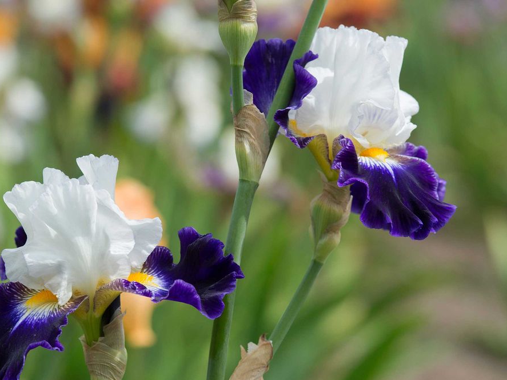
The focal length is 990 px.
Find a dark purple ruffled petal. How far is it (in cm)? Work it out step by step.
Pixel: (184, 275)
Edge pixels: (98, 291), (240, 268)
Size in pixels = √((240 − 98)² + (291 − 268)²) = 144 px
Real size ≈ 6.3 cm
Depth = focal length × real size ÷ size in pixels = 990 × 6.3 ÷ 144 = 43.3 cm
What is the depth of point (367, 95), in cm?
45.7
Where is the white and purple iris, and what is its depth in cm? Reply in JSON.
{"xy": [76, 273], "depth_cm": 44.2}
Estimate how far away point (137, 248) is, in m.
0.448
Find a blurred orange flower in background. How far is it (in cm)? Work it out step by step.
Pixel: (135, 303)
Edge pixels: (132, 179), (139, 346)
Size in pixels = √((139 − 132)² + (346 − 179)²) = 167 px
Real size ≈ 13.2 cm
Depth = focal length × real size ÷ size in pixels = 990 × 13.2 ÷ 167 = 78.3 cm
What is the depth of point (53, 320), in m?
0.431
